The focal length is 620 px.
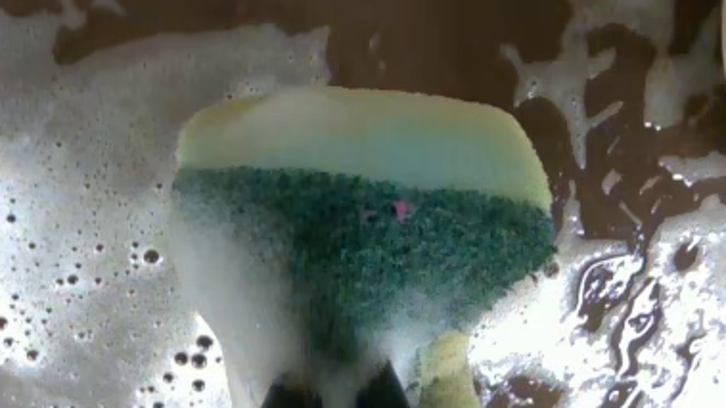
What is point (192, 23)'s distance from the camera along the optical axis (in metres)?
0.158

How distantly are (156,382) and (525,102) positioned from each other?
0.443 ft

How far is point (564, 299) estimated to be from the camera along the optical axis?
0.200 metres

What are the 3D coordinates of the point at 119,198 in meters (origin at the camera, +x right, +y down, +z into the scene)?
(-0.066, -0.002, 0.167)

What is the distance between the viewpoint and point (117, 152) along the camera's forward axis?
0.537 ft

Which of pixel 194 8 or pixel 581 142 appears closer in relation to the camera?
pixel 194 8

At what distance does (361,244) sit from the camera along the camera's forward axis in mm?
101

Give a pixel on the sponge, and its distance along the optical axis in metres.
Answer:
(368, 240), 0.101 metres

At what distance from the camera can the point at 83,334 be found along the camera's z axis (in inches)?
6.91

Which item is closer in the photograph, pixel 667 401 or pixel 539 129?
pixel 539 129

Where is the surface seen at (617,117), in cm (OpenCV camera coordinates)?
(7.6, -2.6, 18.7)

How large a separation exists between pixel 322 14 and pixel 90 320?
107 mm

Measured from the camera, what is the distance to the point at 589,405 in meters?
0.213

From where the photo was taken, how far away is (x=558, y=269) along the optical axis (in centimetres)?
19.7

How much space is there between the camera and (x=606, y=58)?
18.1cm

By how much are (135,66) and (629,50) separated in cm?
14.0

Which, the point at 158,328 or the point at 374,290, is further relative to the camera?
the point at 158,328

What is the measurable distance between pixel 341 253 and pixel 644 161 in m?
0.130
